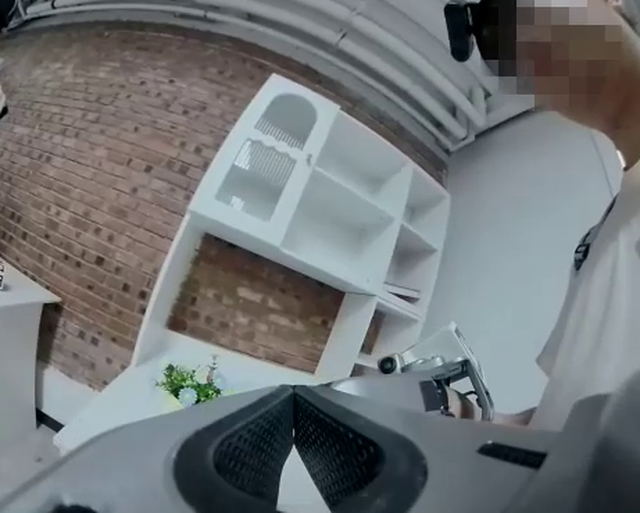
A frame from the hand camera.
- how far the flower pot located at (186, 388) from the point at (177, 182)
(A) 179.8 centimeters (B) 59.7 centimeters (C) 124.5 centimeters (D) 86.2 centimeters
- (D) 86.2 centimeters
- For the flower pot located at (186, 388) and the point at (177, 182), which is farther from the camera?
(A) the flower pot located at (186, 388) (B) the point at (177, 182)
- (B) the point at (177, 182)
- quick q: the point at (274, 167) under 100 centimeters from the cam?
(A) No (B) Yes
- (B) Yes
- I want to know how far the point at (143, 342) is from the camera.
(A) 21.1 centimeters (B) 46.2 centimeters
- (B) 46.2 centimeters
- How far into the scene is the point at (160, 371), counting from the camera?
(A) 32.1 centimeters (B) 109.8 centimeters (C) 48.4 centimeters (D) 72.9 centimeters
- (C) 48.4 centimeters
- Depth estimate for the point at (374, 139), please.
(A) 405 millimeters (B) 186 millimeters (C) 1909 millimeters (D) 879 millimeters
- (D) 879 millimeters
